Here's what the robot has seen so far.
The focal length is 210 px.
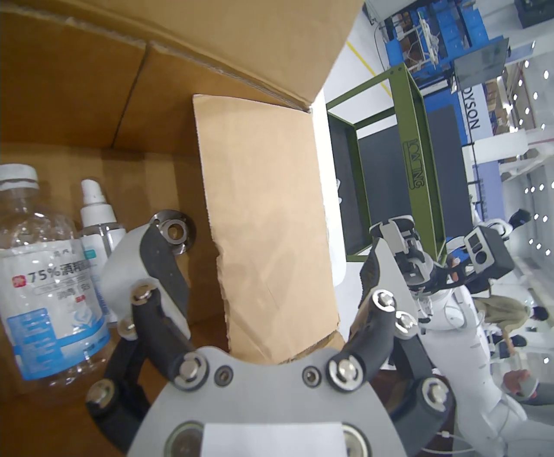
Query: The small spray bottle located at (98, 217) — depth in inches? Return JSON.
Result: {"estimate_in": 7.3}
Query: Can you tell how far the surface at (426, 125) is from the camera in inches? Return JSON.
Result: {"estimate_in": 34.0}
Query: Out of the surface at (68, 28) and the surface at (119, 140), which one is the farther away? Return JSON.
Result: {"estimate": "surface at (119, 140)"}
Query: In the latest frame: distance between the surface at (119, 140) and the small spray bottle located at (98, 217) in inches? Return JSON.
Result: {"estimate_in": 3.3}
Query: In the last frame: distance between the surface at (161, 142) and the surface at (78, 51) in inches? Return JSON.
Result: {"estimate_in": 5.0}
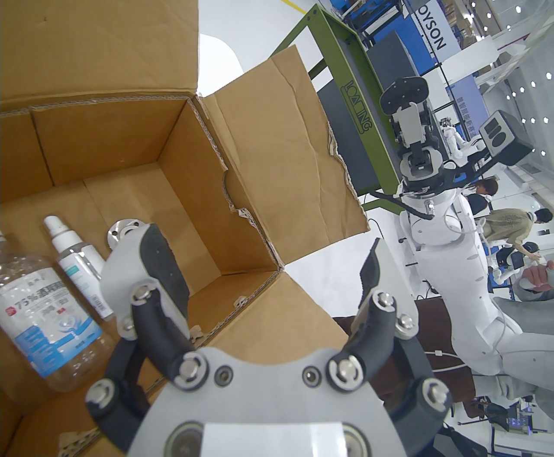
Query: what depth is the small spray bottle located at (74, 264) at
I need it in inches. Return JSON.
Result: {"estimate_in": 8.8}
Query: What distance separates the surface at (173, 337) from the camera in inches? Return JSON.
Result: {"estimate_in": 2.6}
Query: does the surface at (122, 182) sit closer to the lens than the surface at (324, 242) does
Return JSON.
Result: {"estimate": false}
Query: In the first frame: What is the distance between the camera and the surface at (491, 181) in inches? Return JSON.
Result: {"estimate_in": 131.2}
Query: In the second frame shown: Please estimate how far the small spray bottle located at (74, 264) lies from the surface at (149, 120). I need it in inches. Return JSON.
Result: {"estimate_in": 7.3}
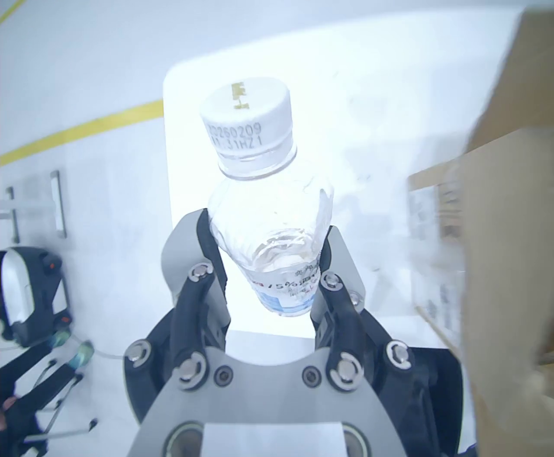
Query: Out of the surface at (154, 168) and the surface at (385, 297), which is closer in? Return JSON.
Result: {"estimate": "surface at (385, 297)"}
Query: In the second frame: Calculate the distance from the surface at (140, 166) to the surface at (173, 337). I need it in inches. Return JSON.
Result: {"estimate_in": 13.5}
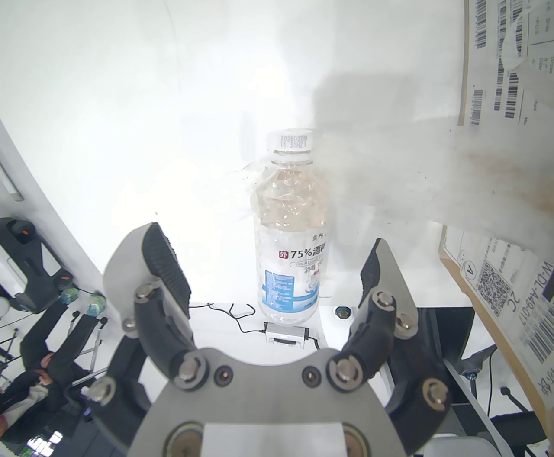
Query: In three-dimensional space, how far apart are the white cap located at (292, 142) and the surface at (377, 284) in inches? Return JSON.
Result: {"estimate_in": 4.0}
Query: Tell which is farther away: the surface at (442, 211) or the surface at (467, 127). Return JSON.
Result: {"estimate": "surface at (442, 211)"}
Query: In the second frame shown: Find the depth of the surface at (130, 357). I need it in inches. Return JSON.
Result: {"estimate_in": 2.8}
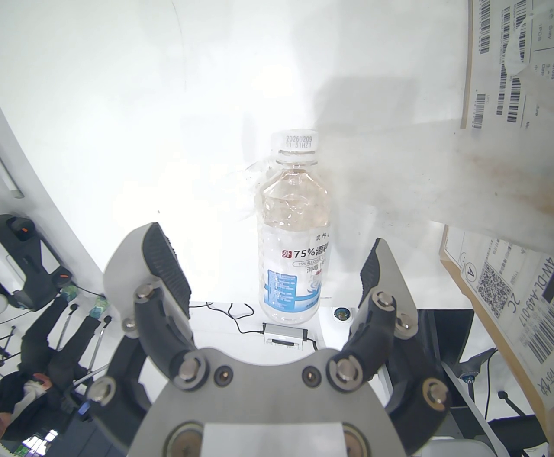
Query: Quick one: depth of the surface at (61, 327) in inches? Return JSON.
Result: {"estimate_in": 69.5}
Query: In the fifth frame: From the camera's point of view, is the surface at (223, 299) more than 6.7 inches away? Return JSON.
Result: {"estimate": true}
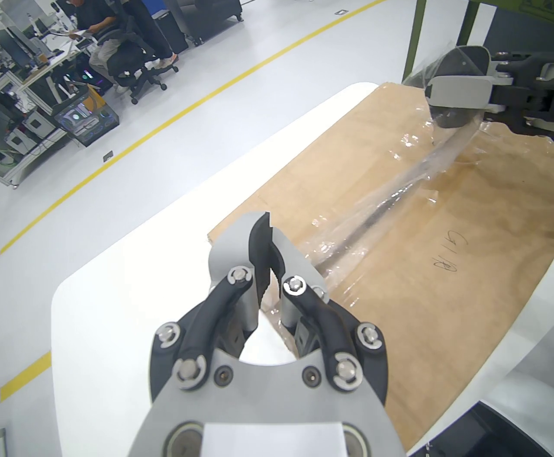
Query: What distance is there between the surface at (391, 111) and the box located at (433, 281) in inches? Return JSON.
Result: {"estimate_in": 8.0}
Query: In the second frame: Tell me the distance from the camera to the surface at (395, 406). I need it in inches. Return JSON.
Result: {"estimate_in": 2.5}
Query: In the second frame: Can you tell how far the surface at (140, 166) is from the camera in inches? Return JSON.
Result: {"estimate_in": 12.9}
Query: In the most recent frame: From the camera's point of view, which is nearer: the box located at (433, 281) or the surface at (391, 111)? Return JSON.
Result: {"estimate": "box located at (433, 281)"}
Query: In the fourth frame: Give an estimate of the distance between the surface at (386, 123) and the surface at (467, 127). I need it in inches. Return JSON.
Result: {"estimate_in": 2.2}
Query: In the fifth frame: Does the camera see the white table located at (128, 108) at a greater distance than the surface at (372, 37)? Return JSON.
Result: {"estimate": true}
